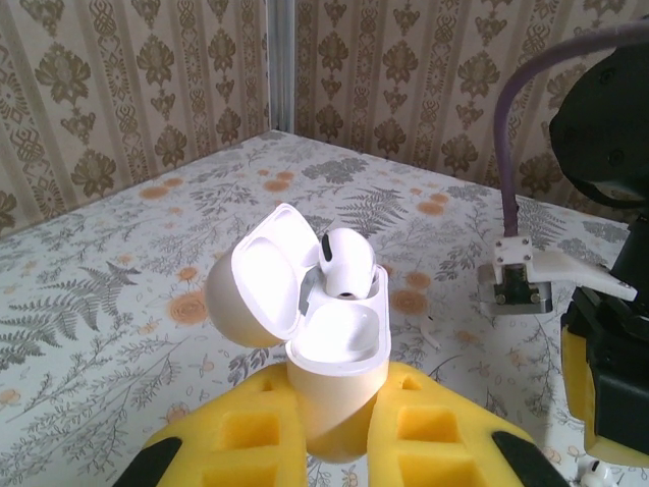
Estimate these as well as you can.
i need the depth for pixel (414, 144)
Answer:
76.5 cm
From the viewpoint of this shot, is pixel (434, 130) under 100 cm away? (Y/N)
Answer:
Y
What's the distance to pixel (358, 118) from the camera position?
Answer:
80.8 cm
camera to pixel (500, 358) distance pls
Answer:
35.8 cm
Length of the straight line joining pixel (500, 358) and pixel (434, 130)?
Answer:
49.0 cm
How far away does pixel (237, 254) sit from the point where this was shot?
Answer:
7.5 cm
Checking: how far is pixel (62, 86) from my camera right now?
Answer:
51.2 cm
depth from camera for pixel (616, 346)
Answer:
20.2 cm
